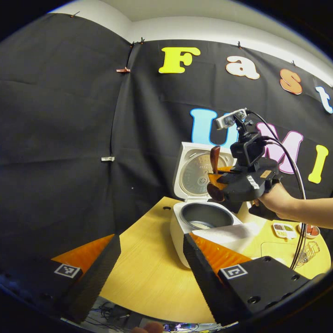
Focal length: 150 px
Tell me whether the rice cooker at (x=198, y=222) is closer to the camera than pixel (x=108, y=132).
Yes.

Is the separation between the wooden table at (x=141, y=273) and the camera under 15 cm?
No.

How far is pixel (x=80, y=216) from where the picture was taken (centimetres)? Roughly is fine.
Looks like 76 cm.

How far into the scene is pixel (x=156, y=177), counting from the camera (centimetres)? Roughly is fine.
Approximately 99 cm.

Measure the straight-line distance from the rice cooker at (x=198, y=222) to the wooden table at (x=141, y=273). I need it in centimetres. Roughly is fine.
My estimate is 35 cm.

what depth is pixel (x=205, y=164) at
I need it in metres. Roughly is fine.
0.55 m or so.

